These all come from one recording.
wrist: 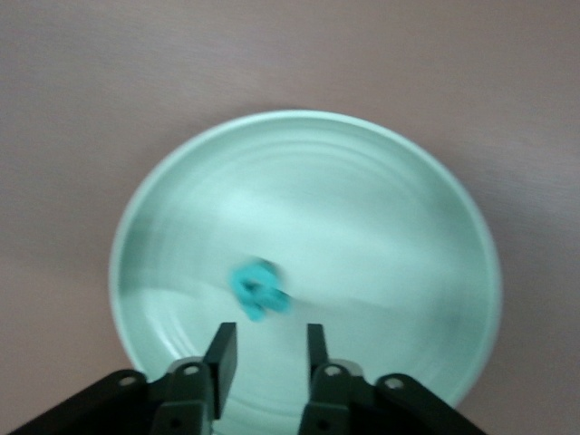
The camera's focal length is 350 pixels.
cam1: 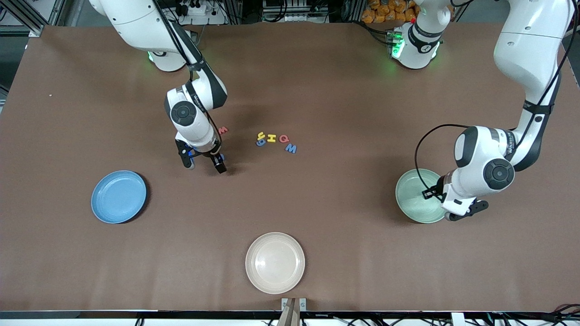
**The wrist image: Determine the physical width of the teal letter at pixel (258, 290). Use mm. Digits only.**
27

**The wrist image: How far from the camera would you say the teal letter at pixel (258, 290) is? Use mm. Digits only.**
198

